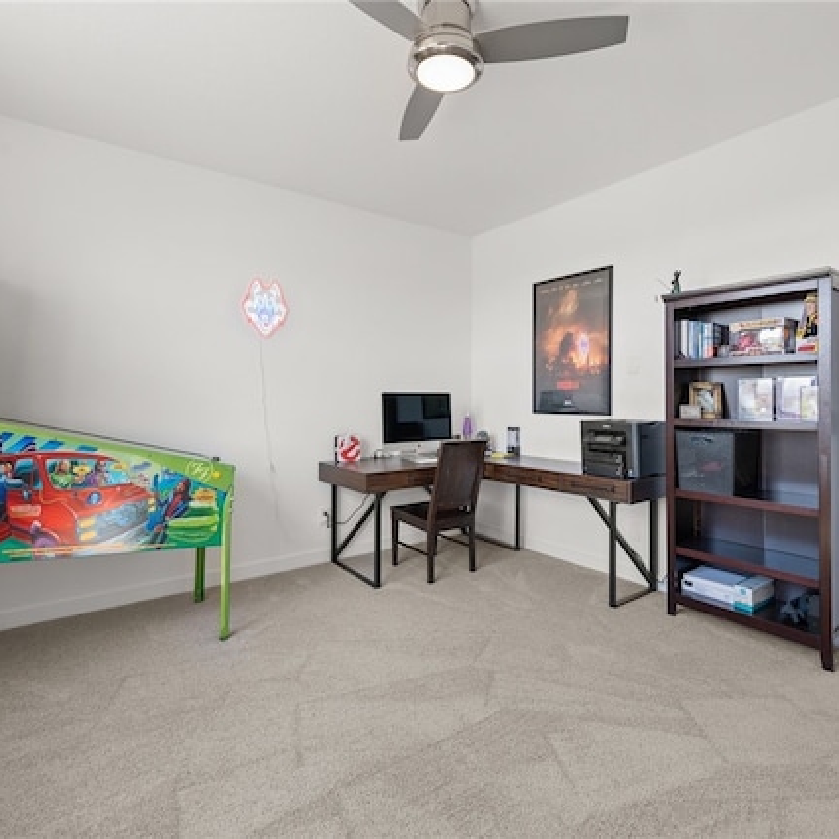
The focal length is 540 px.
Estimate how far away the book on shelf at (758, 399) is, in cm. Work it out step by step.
Opposite edges: (755, 377), (755, 421)
Real size ≈ 22.6 cm
Apparent size = 421 − 377 = 44 px
Depth = focal length × real size / apparent size = 540 × 22.6 / 44 = 277.4 cm
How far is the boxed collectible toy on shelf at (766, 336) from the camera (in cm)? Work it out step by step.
Opposite edges: (728, 338), (796, 334)
Real size ≈ 33.9 cm
Apparent size = √((796 − 728)² + (338 − 334)²) = 68 px
Depth = focal length × real size / apparent size = 540 × 33.9 / 68 = 269.2 cm
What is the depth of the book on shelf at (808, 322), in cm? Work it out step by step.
Opposite edges: (808, 294), (807, 352)
Real size ≈ 28.0 cm
Apparent size = √((808 − 807)² + (352 − 294)²) = 58 px
Depth = focal length × real size / apparent size = 540 × 28.0 / 58 = 260.7 cm
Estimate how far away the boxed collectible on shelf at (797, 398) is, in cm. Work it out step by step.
Opposite edges: (797, 376), (797, 421)
Real size ≈ 22.4 cm
Apparent size = 421 − 376 = 45 px
Depth = focal length × real size / apparent size = 540 × 22.4 / 45 = 268.8 cm
